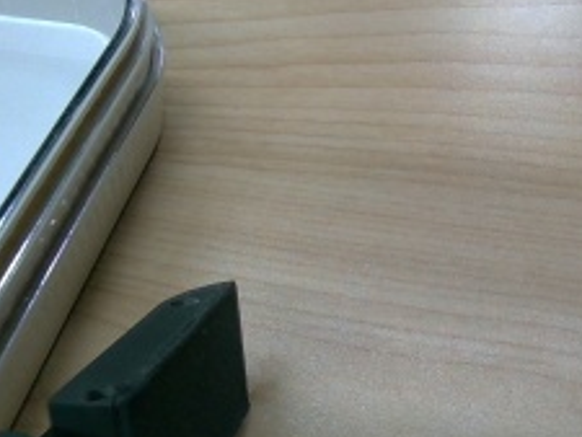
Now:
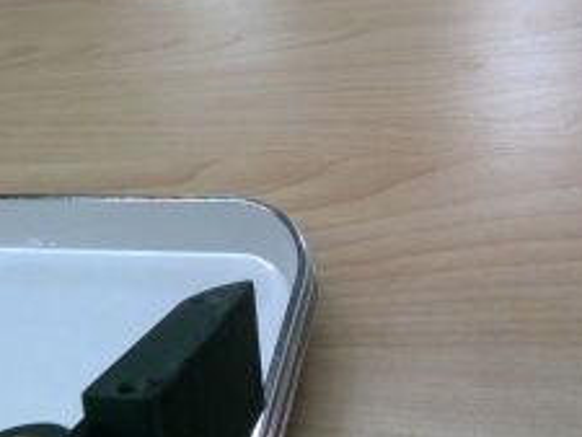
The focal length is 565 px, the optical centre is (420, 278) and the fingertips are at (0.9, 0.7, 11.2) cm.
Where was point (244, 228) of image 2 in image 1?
out of view
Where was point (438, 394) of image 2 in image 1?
[314, 234]
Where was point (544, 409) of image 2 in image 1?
[451, 267]
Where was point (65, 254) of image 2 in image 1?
out of view
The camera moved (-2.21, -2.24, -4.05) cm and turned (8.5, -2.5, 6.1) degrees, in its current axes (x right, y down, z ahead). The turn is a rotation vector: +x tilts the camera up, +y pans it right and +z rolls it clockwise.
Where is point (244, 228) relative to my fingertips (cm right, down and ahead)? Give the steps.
Same point in image 1: out of view, so can't triangulate
Estimated depth ≈ 17.5 cm
Right of the camera = (x - centre x) × depth / focal length = (244 - 420) × 17.5 / 565 = -5.5 cm
Down from the camera = (y - centre y) × depth / focal length = (228 - 278) × 17.5 / 565 = -1.5 cm
Offset = (right, down, depth) - fingertips = (-5.5, -1.5, 17.5) - (0.9, 0.7, 11.2) = (-6.4, -2.2, 6.3) cm
Would the fingertips close on that exact spot? no
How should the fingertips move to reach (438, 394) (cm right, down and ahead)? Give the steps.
Same point in image 1: (314, 234)
Lens distortion: small
With the camera's turn undone = (314, 234) rotated by (-8.5, 2.5, -6.1) degrees = (340, 328)
Disparity in x = 340 - 438 = -98 px
Pixels from centre = 340 - 420 = -80 px
Depth = (focal length × move right - pixels from centre × move ahead) / disparity = (565 × (-2.21) - (-80) × (-4.05)) / (-98) = (-1248.65 - 324) / (-98) = -1572.65 / (-98) = 16.0 cm
Right of the camera = (x - centre x) × depth / focal length = (438 - 420) × 16.0 / 565 = 0.5 cm
Down from the camera = (y - centre y) × depth / focal length = (394 - 278) × 16.0 / 565 = 3.3 cm
Offset = (right, down, depth) - fingertips = (0.5, 3.3, 16.0) - (0.9, 0.7, 11.2) = (-0.4, 2.6, 4.8) cm
Would the fingertips close on that exact spot? no
